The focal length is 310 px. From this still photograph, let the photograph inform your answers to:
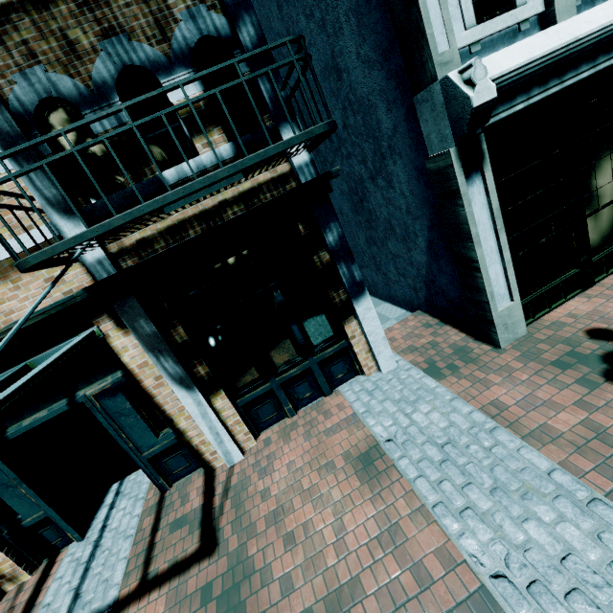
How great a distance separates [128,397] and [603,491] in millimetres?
5694

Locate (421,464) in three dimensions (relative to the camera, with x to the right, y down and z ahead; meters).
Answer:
(1.35, 1.84, 3.59)

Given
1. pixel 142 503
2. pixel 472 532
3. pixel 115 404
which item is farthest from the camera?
pixel 142 503

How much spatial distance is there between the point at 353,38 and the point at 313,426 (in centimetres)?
597

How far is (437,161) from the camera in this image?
4.01 meters

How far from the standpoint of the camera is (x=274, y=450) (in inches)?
192

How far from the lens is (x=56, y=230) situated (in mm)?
3729

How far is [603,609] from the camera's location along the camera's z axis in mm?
2094

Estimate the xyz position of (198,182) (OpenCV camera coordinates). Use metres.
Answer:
(-1.00, -1.15, 2.84)

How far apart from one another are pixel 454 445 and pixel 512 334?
2141 mm

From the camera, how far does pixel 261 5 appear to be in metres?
6.61

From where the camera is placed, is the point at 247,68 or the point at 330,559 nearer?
the point at 330,559

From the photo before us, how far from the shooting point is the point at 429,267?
5695 mm

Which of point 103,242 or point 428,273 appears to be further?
point 428,273

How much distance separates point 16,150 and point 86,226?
711 mm

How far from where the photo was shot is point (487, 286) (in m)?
4.35

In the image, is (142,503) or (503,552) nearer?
(503,552)

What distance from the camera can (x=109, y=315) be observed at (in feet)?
13.7

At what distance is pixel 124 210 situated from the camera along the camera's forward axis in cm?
394

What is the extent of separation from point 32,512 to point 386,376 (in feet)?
19.3

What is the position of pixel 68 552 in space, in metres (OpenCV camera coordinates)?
(-3.73, 3.84, 4.80)

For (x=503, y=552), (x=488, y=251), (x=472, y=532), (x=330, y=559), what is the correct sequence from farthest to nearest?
(x=488, y=251) > (x=330, y=559) > (x=472, y=532) > (x=503, y=552)

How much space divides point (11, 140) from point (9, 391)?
279cm
